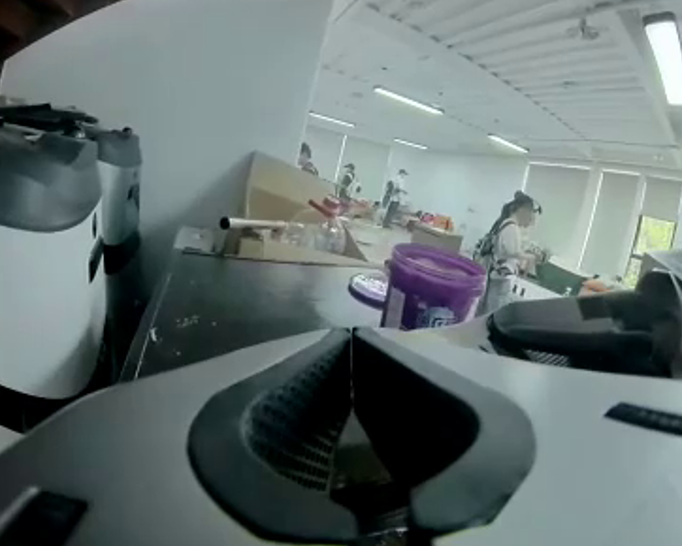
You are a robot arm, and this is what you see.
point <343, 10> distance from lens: 1.54 m
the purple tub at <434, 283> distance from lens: 0.40 m
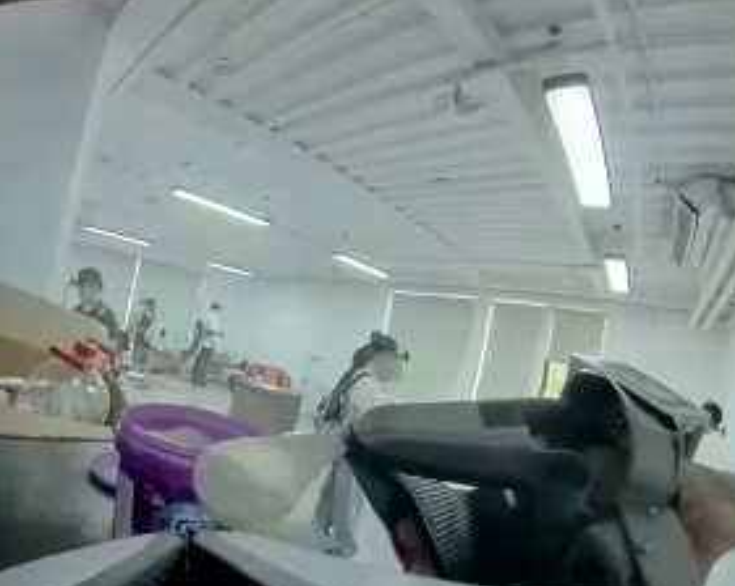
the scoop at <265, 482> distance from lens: 0.16 m
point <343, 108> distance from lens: 2.60 m
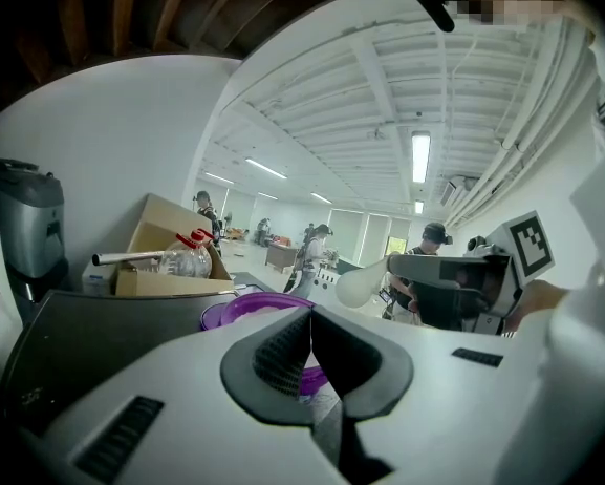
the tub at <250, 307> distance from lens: 0.24 m
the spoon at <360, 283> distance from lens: 0.19 m
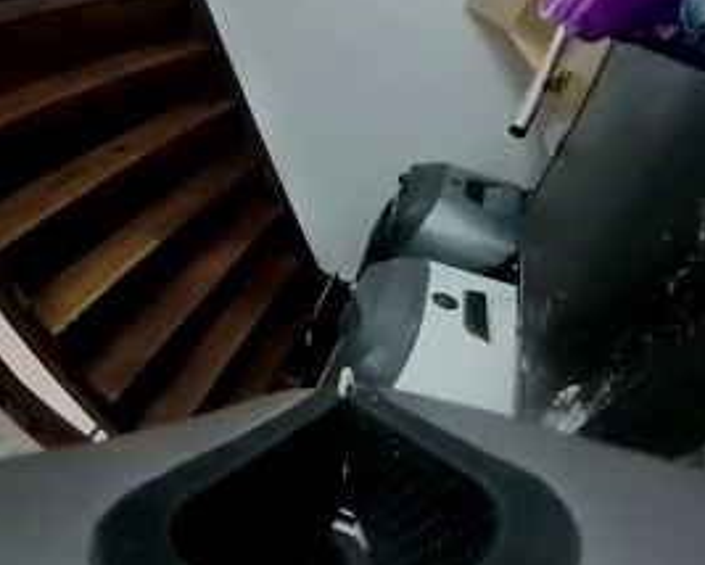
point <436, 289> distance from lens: 0.78 m
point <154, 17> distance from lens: 1.21 m
